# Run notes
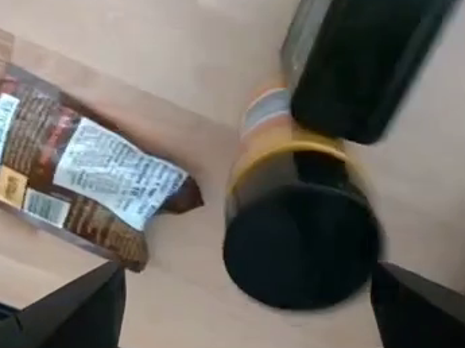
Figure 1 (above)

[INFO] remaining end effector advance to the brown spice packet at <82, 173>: 122 millimeters
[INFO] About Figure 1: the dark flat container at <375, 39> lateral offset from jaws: right 34 millimeters
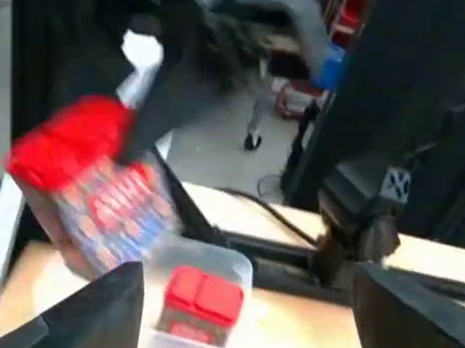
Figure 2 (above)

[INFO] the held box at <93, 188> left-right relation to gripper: left
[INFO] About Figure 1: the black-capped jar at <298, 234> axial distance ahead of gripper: 6 millimeters
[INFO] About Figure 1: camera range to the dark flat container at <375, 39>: 115 millimeters
